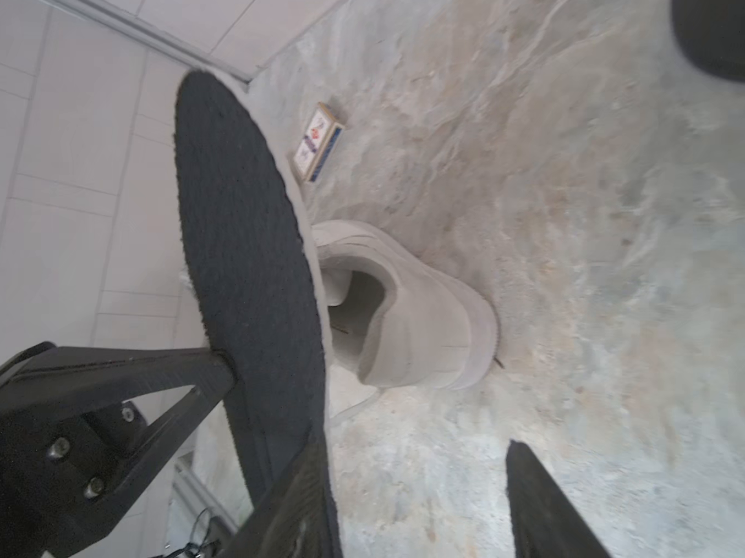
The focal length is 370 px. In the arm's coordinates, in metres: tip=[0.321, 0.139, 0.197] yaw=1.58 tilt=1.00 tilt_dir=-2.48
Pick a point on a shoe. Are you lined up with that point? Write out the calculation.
Shoe: pixel (412, 325)
Going straight down, the gripper lands at: (623, 403)
Offset right in the image ~ -0.087 m
Offset up in the image ~ 0.042 m
Image right, in the arm's axes = (cos(yaw), sin(yaw)) = (cos(1.58), sin(1.58)) = (-0.009, 1.000)
Image up, in the arm's axes = (-sin(yaw), cos(yaw)) = (-1.000, -0.009)
Move = offset right * image right + offset up * image up = -0.087 * (-0.009, 1.000) + 0.042 * (-1.000, -0.009) = (-0.041, -0.087) m
Goal = tip + move = (0.321, 0.139) + (-0.041, -0.087) = (0.280, 0.052) m
Distance to move = sqrt((-0.041)**2 + (-0.087)**2) = 0.096 m
Lined up (within 0.02 m)? 0.096 >= 0.02, so no
